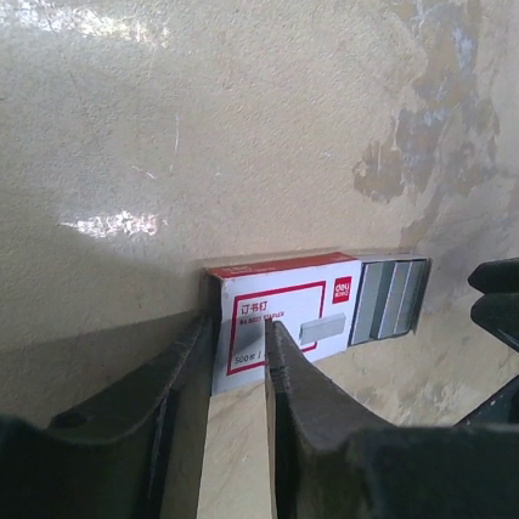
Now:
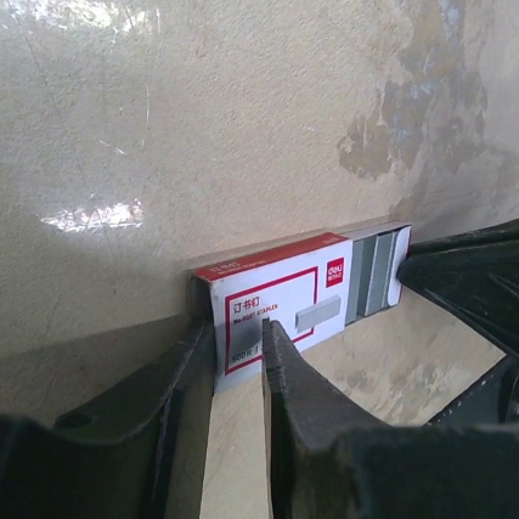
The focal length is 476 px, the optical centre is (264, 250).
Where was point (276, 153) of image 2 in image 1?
[294, 177]
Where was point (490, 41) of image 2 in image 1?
[503, 70]
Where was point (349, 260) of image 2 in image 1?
[357, 280]
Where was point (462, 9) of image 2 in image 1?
[475, 39]
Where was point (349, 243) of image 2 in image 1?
[358, 263]
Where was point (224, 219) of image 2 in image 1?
[243, 239]
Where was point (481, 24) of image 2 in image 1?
[494, 54]
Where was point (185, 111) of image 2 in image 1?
[211, 138]
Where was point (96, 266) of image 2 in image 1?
[124, 282]
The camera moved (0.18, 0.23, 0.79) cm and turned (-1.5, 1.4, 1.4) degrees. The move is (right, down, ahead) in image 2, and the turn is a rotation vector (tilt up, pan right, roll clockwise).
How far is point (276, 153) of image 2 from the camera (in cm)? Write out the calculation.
Match in image 1: (294, 177)
Lens distortion: small
Corrected for the turn = (294, 177) rotated by (1.5, -1.4, -1.4) degrees = (280, 164)
Parallax in y = 164 - 153 = 11 px
Pixels from centre = 164 - 250 = -86 px
Depth = (focal length · move down - pixels from centre · move ahead) / parallax = (476 · 0.23 - (-86) · 0.79) / 11 = (109.48 - (-67.94)) / 11 = 177.42 / 11 = 16.1 cm
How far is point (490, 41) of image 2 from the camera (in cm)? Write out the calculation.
Match in image 1: (503, 70)
Lens distortion: small
Corrected for the turn = (503, 70) rotated by (1.5, -1.4, -1.4) degrees = (486, 52)
Parallax in y = 52 - 41 = 11 px
Pixels from centre = 52 - 250 = -198 px
Depth = (focal length · move down - pixels from centre · move ahead) / parallax = (476 · 0.23 - (-198) · 0.79) / 11 = (109.48 - (-156.42)) / 11 = 265.9 / 11 = 24.2 cm
